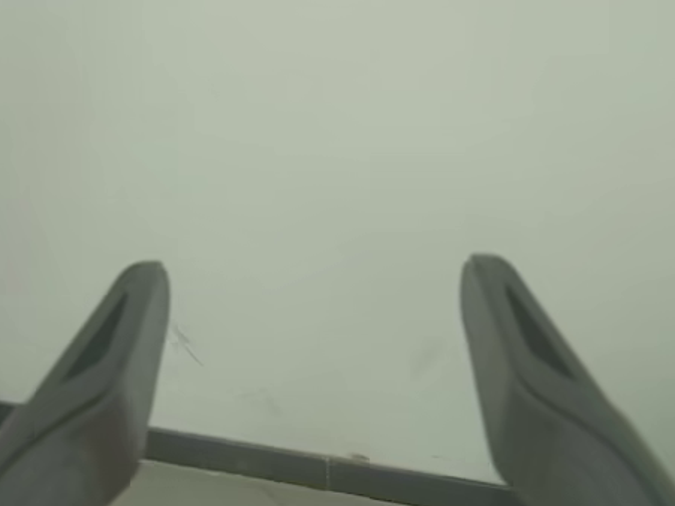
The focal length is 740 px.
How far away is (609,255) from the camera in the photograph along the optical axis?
672mm

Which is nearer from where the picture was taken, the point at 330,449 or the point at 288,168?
the point at 288,168

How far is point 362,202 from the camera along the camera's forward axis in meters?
0.707

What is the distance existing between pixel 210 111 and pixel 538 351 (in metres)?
0.646

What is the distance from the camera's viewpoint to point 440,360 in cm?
75.5

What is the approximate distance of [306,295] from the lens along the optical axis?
76.3cm

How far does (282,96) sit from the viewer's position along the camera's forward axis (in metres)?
0.684

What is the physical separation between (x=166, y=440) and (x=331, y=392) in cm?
22.9

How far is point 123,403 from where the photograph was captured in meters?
0.087

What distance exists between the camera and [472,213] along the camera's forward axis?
2.249ft

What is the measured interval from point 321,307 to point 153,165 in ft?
0.732

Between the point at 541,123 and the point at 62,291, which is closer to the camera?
the point at 541,123

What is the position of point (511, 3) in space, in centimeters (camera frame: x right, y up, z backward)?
(13.5, 19.4, -61.0)

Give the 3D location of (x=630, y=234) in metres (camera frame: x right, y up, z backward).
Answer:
(0.250, 0.015, -0.660)

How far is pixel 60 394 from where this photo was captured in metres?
0.084

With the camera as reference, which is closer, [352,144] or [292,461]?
[352,144]

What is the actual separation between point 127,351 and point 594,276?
64.4 cm

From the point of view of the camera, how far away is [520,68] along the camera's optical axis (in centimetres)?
62.8

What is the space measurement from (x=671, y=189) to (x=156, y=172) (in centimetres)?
47.0

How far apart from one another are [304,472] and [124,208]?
368 millimetres

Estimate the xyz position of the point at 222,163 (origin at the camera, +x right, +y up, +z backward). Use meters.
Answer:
(-0.113, 0.087, -0.725)
